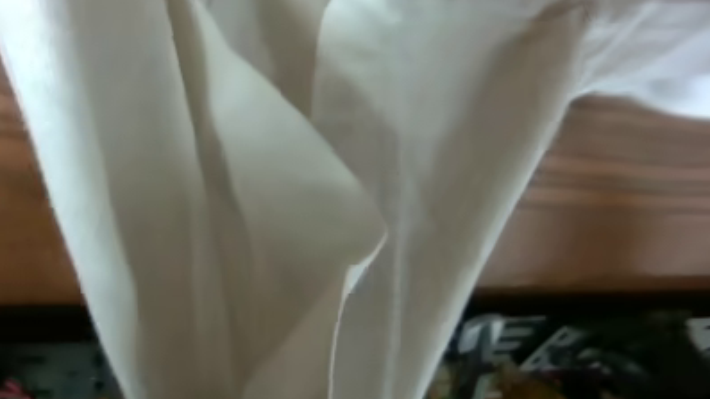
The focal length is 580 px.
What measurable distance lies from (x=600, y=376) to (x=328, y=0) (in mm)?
392

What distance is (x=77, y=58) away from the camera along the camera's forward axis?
0.611 ft

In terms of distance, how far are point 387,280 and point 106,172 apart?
14.9 cm

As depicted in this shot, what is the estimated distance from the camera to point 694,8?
26.6 cm

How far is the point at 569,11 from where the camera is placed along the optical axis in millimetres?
251

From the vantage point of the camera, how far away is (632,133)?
32.0cm

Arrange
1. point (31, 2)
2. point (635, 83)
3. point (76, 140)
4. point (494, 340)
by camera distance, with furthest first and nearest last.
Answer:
point (494, 340) → point (635, 83) → point (76, 140) → point (31, 2)

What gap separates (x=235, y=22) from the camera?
0.213 metres

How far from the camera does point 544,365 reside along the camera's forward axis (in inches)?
17.61

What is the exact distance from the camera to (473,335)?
40.2 cm

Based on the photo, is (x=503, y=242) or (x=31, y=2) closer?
(x=31, y=2)

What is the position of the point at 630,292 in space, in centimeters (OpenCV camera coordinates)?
(20.5, 7.1, 45.9)

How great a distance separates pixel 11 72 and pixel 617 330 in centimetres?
41.6

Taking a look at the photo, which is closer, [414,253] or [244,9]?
[244,9]

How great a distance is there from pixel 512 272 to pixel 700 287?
0.188 metres

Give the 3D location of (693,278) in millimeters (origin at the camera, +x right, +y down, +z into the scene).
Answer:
(254, 61, 469)

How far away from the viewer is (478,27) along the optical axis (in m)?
0.245
